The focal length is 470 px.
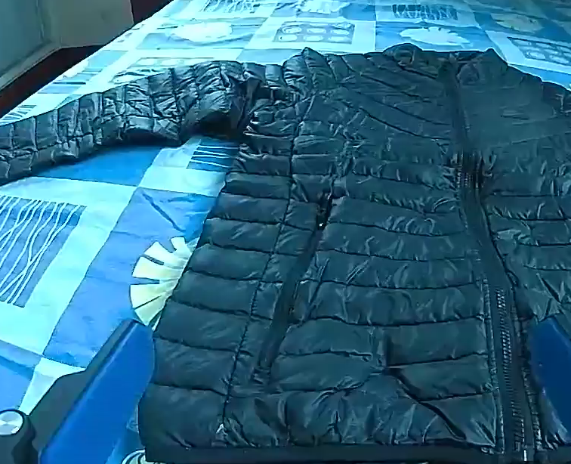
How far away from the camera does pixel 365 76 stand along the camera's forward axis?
623 mm

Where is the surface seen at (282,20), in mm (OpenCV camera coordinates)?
(-16, -446, 910)

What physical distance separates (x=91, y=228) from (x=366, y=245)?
268mm

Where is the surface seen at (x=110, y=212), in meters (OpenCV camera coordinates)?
(-0.180, -0.017, 0.450)

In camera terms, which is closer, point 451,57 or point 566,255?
point 566,255

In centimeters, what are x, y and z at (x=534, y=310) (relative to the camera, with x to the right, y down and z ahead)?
(18.9, 6.4, 31.4)

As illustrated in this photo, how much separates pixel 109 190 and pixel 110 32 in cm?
210.8

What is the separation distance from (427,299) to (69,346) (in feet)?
0.930

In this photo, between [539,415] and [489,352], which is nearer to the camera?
[539,415]

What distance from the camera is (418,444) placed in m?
0.245

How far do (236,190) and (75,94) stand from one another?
0.408 meters

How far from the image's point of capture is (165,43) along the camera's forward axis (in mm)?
832

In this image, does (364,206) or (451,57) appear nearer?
(364,206)

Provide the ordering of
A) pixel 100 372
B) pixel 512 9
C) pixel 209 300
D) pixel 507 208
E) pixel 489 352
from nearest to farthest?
pixel 100 372 < pixel 489 352 < pixel 209 300 < pixel 507 208 < pixel 512 9

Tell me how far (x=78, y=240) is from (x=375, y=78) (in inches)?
17.62

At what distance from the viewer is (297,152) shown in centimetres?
49.3

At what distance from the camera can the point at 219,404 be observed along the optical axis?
0.279 meters

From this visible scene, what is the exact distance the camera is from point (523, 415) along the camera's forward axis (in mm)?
252

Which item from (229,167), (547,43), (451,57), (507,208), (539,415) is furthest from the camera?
(547,43)

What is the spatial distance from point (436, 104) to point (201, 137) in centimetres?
30.7

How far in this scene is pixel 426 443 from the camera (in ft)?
0.801

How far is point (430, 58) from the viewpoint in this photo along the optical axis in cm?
66.6

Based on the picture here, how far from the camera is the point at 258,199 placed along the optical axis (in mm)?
441
